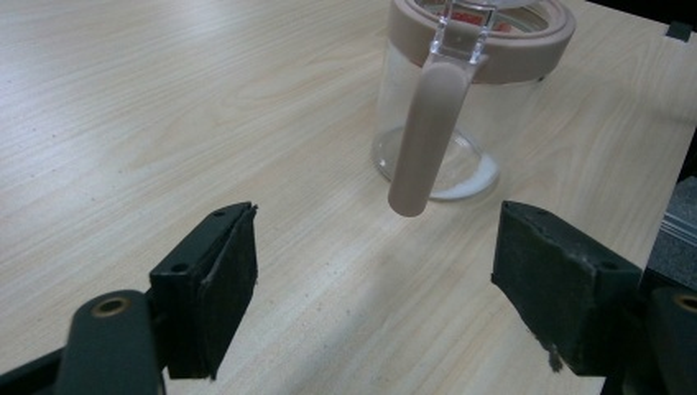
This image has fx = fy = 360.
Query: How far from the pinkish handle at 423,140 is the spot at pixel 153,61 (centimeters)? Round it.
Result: approx. 25 centimetres
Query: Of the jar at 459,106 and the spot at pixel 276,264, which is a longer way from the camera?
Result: the spot at pixel 276,264
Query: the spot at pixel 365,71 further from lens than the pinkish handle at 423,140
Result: yes
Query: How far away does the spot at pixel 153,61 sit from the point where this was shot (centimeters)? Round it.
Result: approx. 28 centimetres
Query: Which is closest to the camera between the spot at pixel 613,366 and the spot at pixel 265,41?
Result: the spot at pixel 613,366
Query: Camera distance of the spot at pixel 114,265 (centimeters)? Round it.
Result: approx. 16 centimetres
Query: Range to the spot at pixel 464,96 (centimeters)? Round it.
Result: approx. 12 centimetres
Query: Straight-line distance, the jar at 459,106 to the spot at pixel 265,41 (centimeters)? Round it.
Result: approx. 24 centimetres
